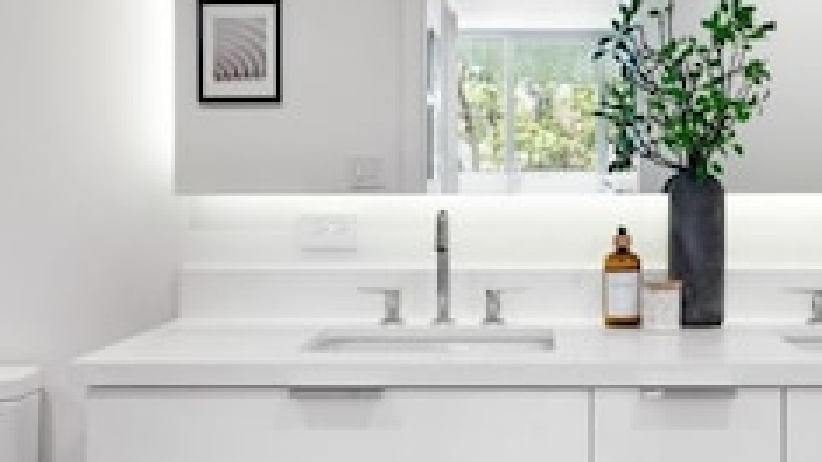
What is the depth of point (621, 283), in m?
2.266
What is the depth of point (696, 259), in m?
2.230
